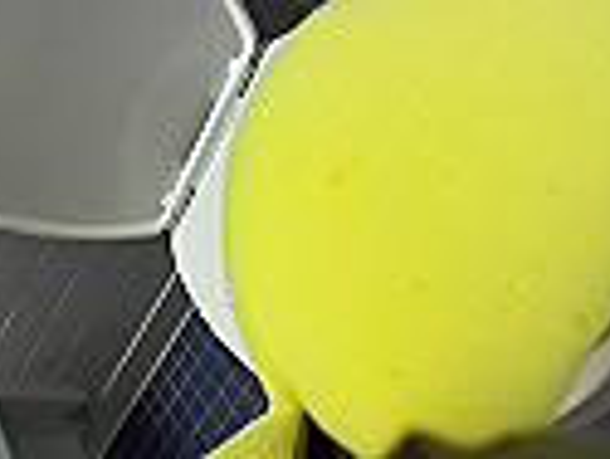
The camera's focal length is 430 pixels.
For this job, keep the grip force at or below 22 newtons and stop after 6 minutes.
is the spot at (x=41, y=109) closer than 100 cm to the camera
Yes or no?
Answer:
Yes.
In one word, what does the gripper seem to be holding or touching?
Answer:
Sponge
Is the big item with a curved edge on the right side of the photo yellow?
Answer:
Yes, the big item on the right is yellow.
How far from the camera would you say the spot at pixel (x=90, y=192) is (cm)? Number only.
Answer:
48.9
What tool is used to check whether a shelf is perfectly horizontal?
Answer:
A spirit level
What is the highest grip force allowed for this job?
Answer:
22 newtons
Can you tell how far the spot at pixel (x=2, y=158) is from the camera (cm)? Number only.
Answer:
42.8
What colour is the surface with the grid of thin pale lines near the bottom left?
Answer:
It is dark blue.
Tell me the distance between the spot at (x=41, y=109) and the spot at pixel (x=61, y=319). In cm, please. Number only.
Answer:
58.6
